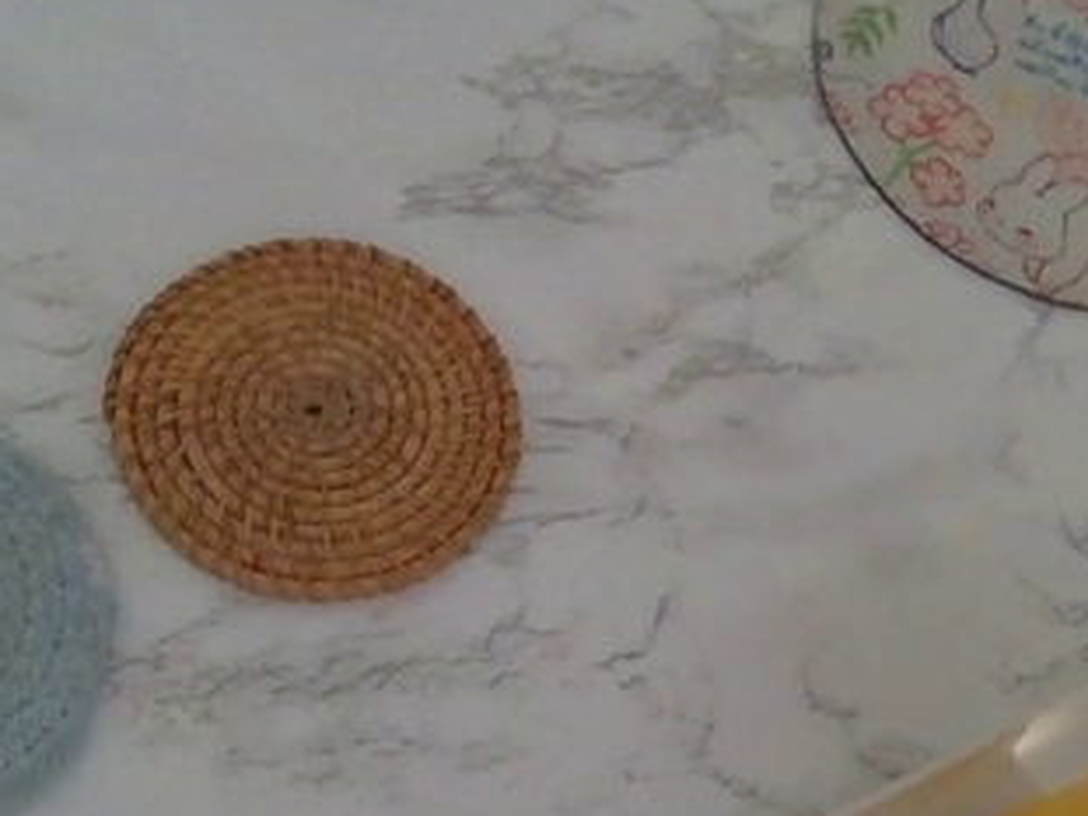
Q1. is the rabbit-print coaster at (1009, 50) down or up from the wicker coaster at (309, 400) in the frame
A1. up

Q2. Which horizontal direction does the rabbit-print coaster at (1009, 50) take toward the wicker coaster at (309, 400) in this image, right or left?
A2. left

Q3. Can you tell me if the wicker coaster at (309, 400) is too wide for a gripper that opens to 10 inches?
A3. No.

